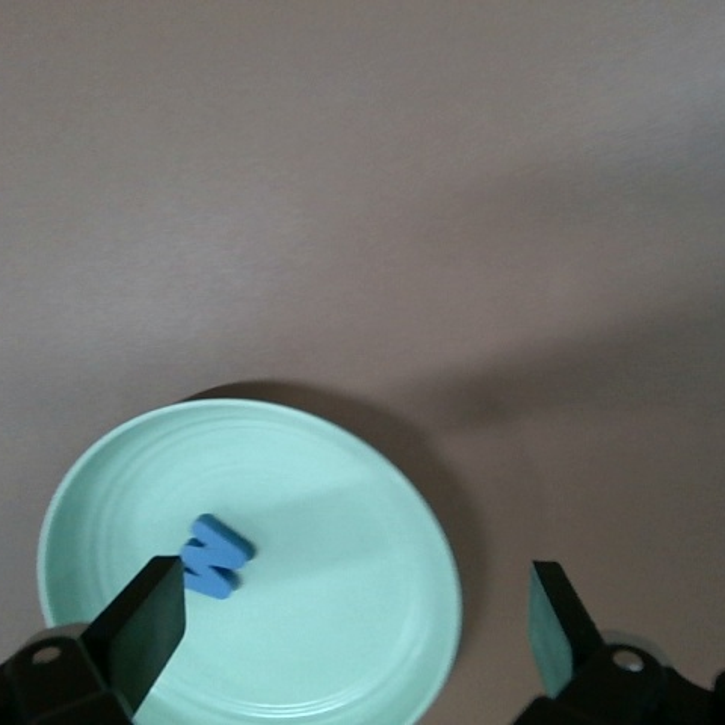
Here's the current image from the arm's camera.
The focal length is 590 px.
Aligning the claw with the plate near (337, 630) in the gripper's own frame takes 19 millimetres left and 81 millimetres down.
The range from the camera to the plate is 294 millimetres.
